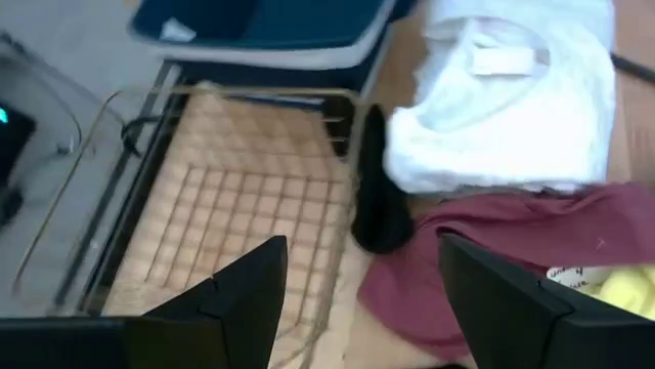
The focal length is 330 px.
> Relative to the spot at pixel column 319, row 46, how far back does the spot at pixel column 174, row 100 sit (centimetres)? Digits only.
19.4
> Relative to the spot at pixel column 494, row 326, how far back does the spot at pixel column 207, row 257 sit (centimetres)? Digits only.
30.3
> Relative to the spot at pixel column 583, row 170, how far back does the spot at pixel column 119, row 186 sit (centimetres)? Digits only.
20.9
